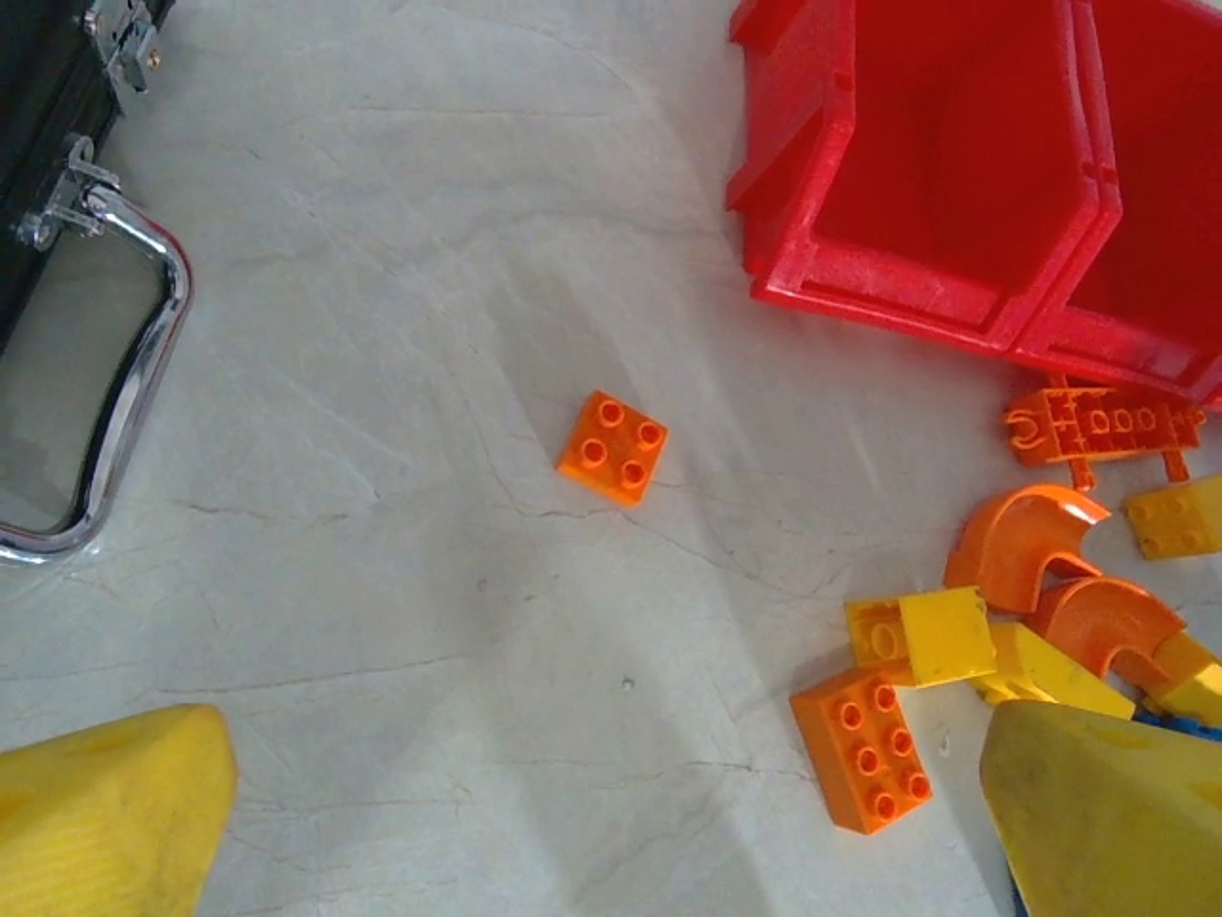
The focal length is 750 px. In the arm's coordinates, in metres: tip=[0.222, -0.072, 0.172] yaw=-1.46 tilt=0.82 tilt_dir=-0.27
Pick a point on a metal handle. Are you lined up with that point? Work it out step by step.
Metal handle: at (172, 316)
Going straight down, the gripper lands at: (420, 714)
Offset right in the image ≈ -0.083 m
Offset up in the image ≈ 0.116 m
Image right, in the arm's axes = (cos(yaw), sin(yaw)) = (cos(-1.46), sin(-1.46)) = (0.111, -0.994)
Image up, in the arm's axes = (-sin(yaw), cos(yaw)) = (0.994, 0.111)
Move = offset right × image right + offset up × image up = -0.083 × (0.111, -0.994) + 0.116 × (0.994, 0.111) = (0.106, 0.095) m
New position = tip + move = (0.222, -0.072) + (0.106, 0.095) = (0.328, 0.023) m
Length of the move = √(0.106² + 0.095²) = 0.142 m
Lined up (within 0.02 m)? 0.142 ≥ 0.02, so no
